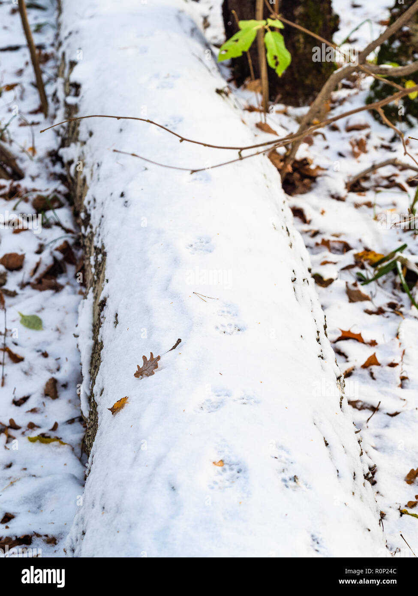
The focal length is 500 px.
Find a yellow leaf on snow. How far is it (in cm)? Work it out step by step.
Pixel: (46, 440)
Edge pixels: (27, 438), (68, 443)
Span in the image = √((68 - 27)² + (443 - 438)²) = 41 px
Actual span ≈ 8.2 cm
Distance from the camera = focal length · actual span / span in the image = 500 · 8.2 / 41 = 100.0 cm
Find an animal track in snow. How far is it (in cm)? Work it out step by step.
Pixel: (227, 475)
Edge pixels: (209, 488), (242, 465)
Span in the image = √((242 - 209)² + (488 - 465)²) = 40 px
Actual span ≈ 5.4 cm
Distance from the camera = focal length · actual span / span in the image = 500 · 5.4 / 40 = 67.5 cm
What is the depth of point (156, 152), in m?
1.05
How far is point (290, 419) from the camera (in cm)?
72.2
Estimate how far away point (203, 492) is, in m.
0.66
